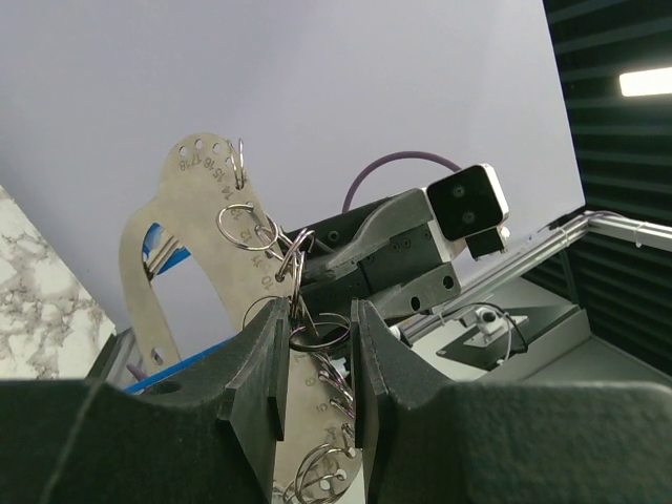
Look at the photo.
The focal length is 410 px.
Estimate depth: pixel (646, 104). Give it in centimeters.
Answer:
197.1 centimeters
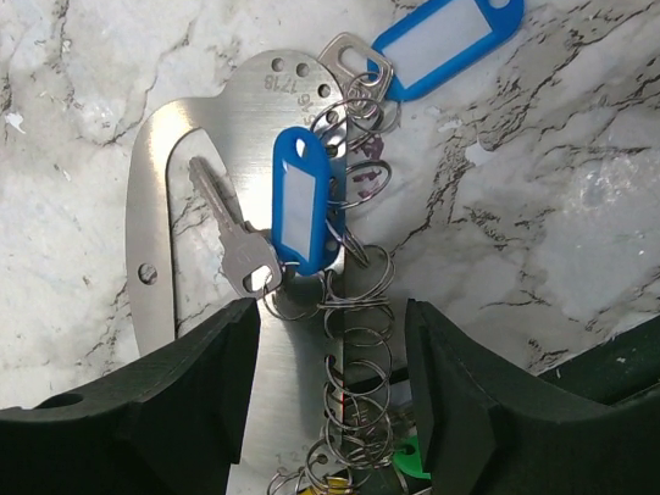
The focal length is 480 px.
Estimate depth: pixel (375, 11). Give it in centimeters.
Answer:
14.5 centimeters
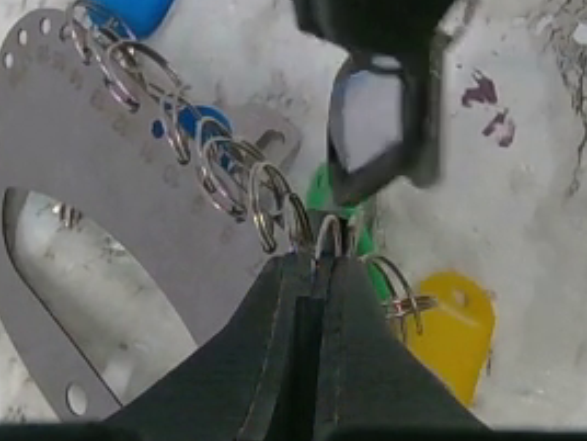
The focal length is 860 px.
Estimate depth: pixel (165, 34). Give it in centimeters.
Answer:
23.9 centimeters
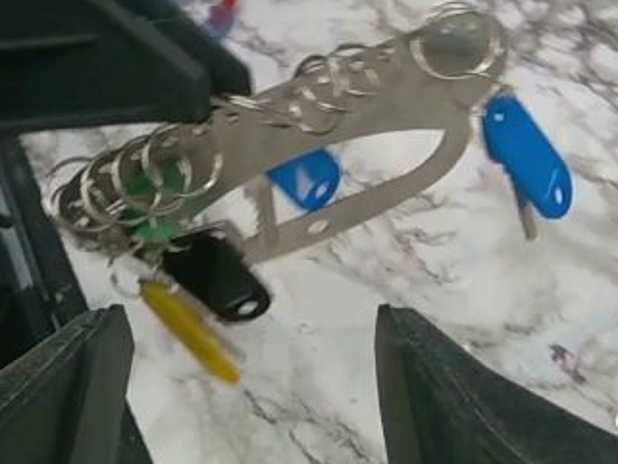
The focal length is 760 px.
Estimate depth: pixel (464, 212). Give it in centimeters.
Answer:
45.0 centimeters
